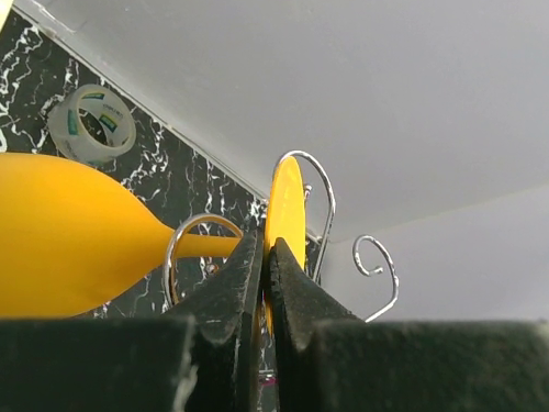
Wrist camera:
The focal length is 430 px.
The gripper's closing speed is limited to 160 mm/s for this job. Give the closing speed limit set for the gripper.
The gripper's closing speed limit is 160 mm/s.

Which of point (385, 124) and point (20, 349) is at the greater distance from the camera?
Point (385, 124)

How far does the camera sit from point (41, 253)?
16 cm

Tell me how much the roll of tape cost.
I can't tell what the tape cost from this photo.

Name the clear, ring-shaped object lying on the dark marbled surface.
A roll of clear tape.

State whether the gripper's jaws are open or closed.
The gripper looks closed, with its dark jaws nearly meeting.

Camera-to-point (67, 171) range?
18 cm

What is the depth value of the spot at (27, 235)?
16 cm

